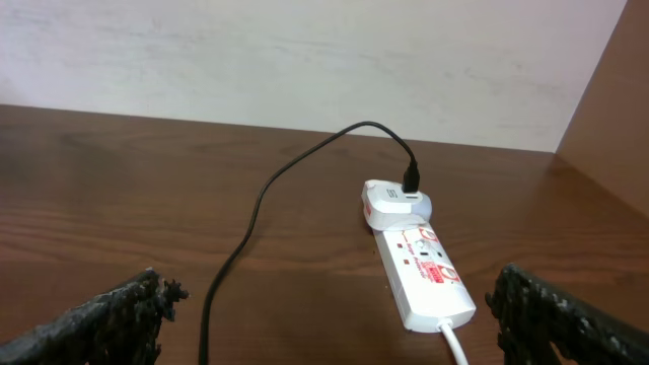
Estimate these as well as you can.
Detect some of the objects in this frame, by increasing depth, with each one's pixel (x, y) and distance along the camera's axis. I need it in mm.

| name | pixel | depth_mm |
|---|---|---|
| white plug adapter | [429, 293] | 285 |
| black USB cable | [411, 179] | 354 |

